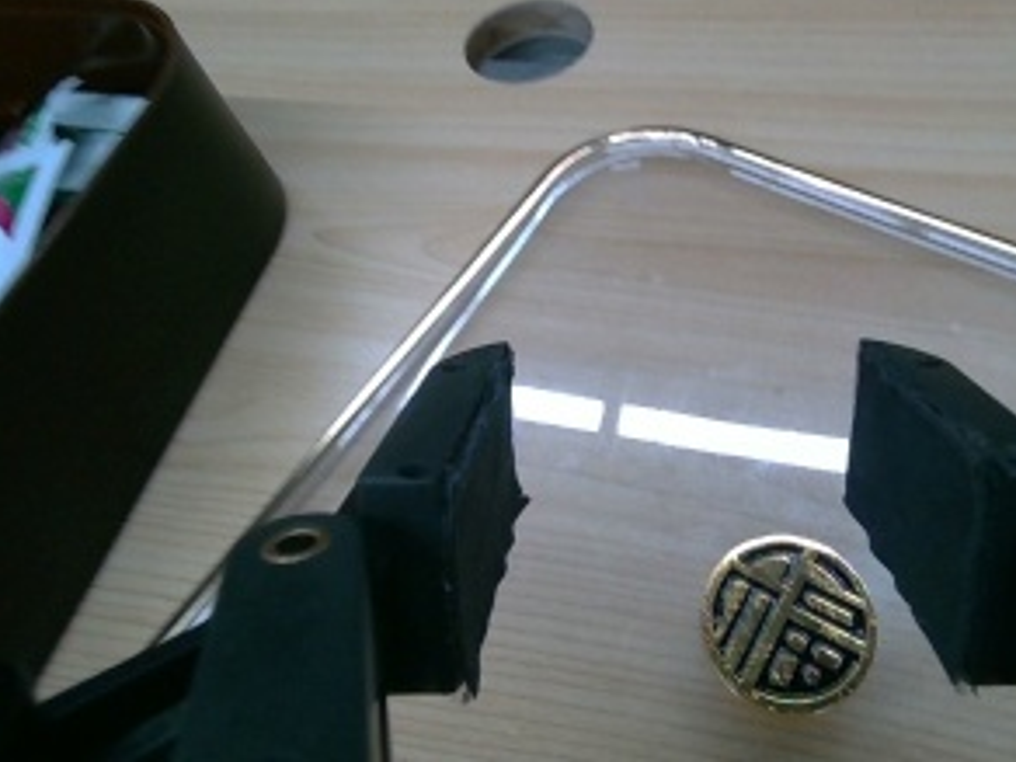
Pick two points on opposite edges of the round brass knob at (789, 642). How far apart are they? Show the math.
Real size ≈ 3.2 cm
Edges: (789, 537), (789, 708)
Size in pixels = 708 − 537 = 171 px
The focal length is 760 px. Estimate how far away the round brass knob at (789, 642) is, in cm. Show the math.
Distance from the camera = focal length × real size / size in pixels = 760 × 3.2 / 171 = 14.2 cm
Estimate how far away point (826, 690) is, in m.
0.140
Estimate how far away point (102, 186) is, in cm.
18.0
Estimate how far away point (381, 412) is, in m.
0.210
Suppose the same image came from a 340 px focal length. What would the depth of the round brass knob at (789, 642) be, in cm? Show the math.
Distance from the camera = focal length × real size / size in pixels = 340 × 3.2 / 171 = 6.4 cm
